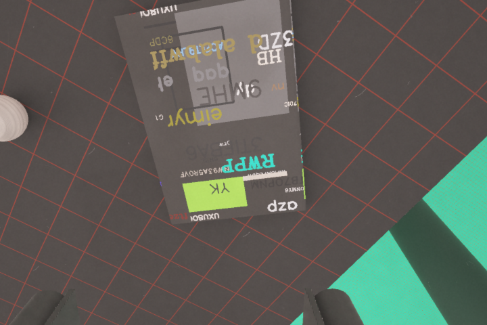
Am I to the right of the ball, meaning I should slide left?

Yes.

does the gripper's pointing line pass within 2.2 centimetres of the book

No.

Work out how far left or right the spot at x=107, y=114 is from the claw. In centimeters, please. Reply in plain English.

9.7 centimetres to the left.

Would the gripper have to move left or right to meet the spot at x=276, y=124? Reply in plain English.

Right!

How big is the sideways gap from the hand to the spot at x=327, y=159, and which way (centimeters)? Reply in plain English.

Estimate: 10.4 centimetres to the right.

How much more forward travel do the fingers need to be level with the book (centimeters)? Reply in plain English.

Around 20.6 centimetres forward.

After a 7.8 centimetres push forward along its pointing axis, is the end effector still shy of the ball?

Yes.

